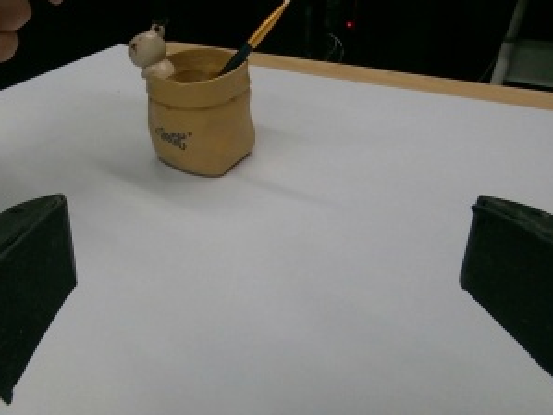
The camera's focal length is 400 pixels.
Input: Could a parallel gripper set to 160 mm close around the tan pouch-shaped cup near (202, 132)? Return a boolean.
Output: True
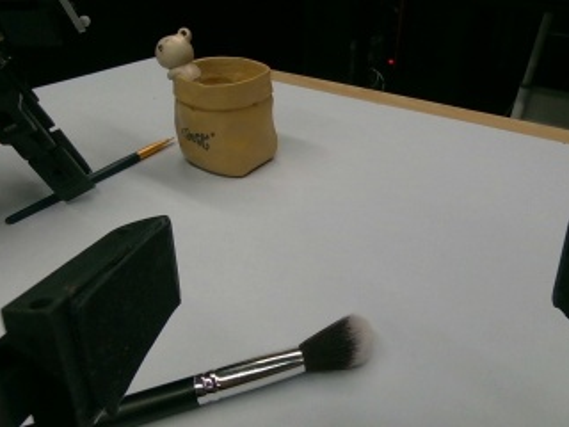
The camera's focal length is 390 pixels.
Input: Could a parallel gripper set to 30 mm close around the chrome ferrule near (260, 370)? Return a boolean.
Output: True
